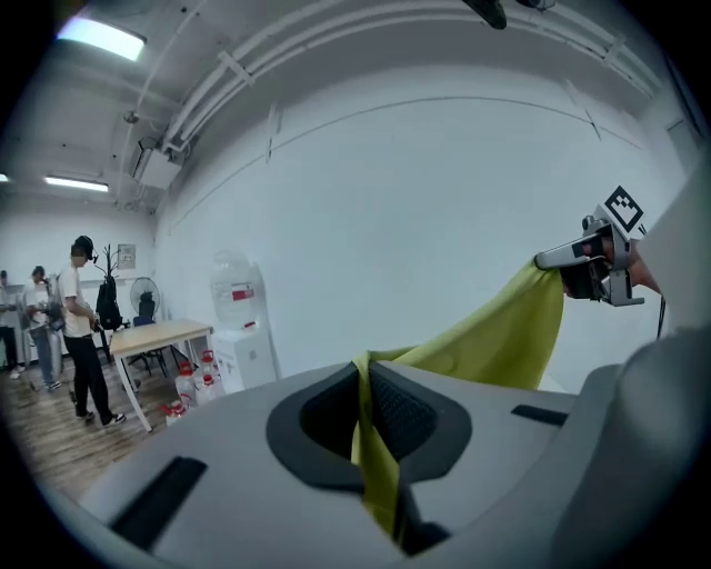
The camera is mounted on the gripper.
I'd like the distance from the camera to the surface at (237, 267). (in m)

Maybe 0.913 meters.

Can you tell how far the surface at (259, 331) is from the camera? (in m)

Its depth is about 0.983 meters.

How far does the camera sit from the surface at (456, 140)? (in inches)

It's about 24.7 inches away.

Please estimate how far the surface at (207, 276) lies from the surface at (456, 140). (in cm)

About 221.2 centimeters apart.

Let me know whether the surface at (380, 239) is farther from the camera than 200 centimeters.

No

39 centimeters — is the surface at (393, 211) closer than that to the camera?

No

